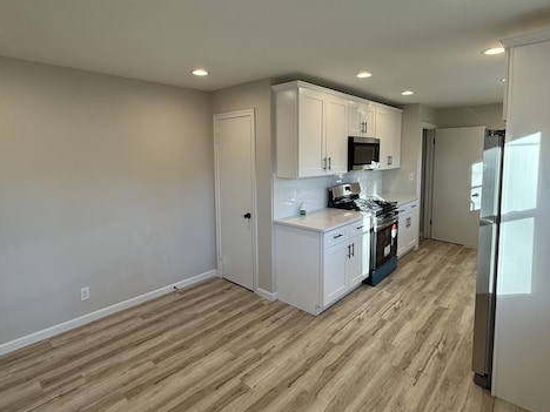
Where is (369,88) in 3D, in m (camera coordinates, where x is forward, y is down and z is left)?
(3.78, -1.53, -1.22)

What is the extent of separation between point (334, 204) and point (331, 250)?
1.09 m

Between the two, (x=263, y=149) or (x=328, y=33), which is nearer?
(x=328, y=33)

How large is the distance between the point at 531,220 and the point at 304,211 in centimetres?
219

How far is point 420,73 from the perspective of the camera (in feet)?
9.70

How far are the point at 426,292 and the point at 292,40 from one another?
10.5 ft

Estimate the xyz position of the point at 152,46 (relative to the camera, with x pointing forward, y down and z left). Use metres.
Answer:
(2.18, -1.20, 0.92)

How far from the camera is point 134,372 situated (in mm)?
2488

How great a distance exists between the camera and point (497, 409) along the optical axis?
2.10 metres

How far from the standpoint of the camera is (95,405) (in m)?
2.18

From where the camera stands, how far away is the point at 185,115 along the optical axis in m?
3.61

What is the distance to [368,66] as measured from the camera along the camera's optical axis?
2.73 meters

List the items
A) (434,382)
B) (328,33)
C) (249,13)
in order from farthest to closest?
(434,382)
(328,33)
(249,13)

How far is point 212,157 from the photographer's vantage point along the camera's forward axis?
395 cm

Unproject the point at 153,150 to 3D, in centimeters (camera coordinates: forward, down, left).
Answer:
(339, -64, 137)

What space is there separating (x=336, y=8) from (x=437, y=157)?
468cm

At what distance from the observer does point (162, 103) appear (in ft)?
11.1

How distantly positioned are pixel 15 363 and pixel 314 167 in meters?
3.13

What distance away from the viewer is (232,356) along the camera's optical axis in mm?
2650

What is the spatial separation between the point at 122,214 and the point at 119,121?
38.4 inches

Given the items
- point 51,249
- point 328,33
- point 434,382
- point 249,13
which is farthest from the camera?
point 51,249

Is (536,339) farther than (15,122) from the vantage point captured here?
No

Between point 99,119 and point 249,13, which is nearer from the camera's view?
point 249,13
